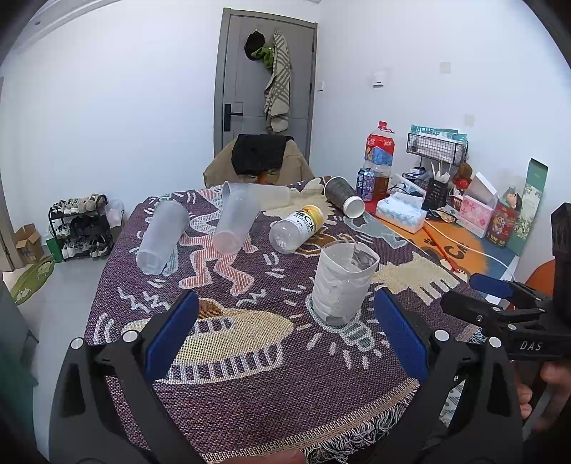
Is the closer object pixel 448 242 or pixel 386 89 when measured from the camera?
pixel 448 242

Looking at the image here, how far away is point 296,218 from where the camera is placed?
0.422 metres

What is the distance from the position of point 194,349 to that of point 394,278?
0.350 m

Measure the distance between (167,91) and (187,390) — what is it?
189.2 cm

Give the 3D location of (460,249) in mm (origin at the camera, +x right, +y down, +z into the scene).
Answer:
(502, 58, 480)

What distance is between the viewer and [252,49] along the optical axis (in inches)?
52.95

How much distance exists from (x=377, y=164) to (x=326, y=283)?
0.634 meters

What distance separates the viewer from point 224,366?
20.8cm

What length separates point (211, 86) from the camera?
56.43 inches

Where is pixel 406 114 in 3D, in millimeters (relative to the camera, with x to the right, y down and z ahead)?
(670, -632, 960)

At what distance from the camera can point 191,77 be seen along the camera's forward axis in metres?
1.328

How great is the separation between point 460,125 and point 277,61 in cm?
144.0

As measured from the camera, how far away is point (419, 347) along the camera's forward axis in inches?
2.47

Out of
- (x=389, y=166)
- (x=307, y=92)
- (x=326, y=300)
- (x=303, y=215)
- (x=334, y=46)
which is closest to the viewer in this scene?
(x=326, y=300)

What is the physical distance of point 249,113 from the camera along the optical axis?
5.464 ft

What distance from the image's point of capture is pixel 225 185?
56.8 centimetres

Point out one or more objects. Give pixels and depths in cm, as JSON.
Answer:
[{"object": "patterned rug", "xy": [271, 386], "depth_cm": 19.3}, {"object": "dark cup", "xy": [343, 196], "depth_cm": 59.5}, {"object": "bottle", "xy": [296, 228], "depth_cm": 40.6}]

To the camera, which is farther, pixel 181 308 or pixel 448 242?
pixel 448 242
